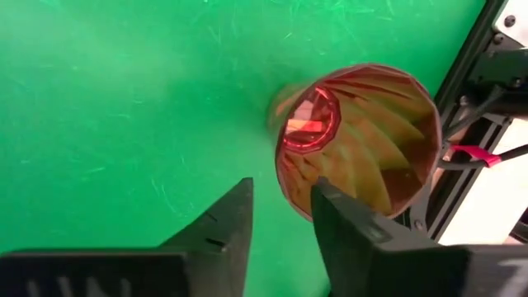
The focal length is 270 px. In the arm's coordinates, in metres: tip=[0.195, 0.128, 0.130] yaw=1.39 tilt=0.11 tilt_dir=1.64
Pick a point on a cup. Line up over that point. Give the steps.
Cup: at (362, 141)
Going straight down, the gripper lands at: (259, 119)
Error right in the picture ≈ 0.052 m
Error up in the picture ≈ 0.006 m, after correcting for the viewing angle (in raw pixels, the point is below the landing spot)
Picture right, in the arm's axes = (cos(yaw), sin(yaw)) = (cos(1.39), sin(1.39)) = (0.180, 0.984)
Picture up, in the arm's axes = (-sin(yaw), cos(yaw)) = (-0.984, 0.180)
Move = error right * picture right + error up * picture up = 0.052 * (0.180, 0.984) + 0.006 * (-0.984, 0.180) = (0.003, 0.052) m
Goal = tip + move = (0.195, 0.128) + (0.003, 0.052) = (0.198, 0.180) m
Distance to move = sqrt(0.003^2 + 0.052^2) = 0.052 m
Lined up to begin with (within 0.02 m)? 0.052 >= 0.02, so no
